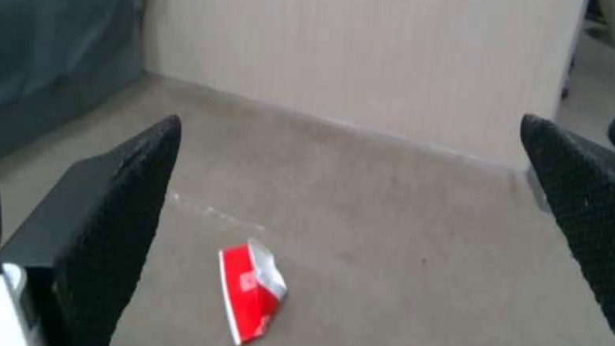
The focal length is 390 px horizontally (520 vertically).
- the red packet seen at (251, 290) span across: 10.3 cm
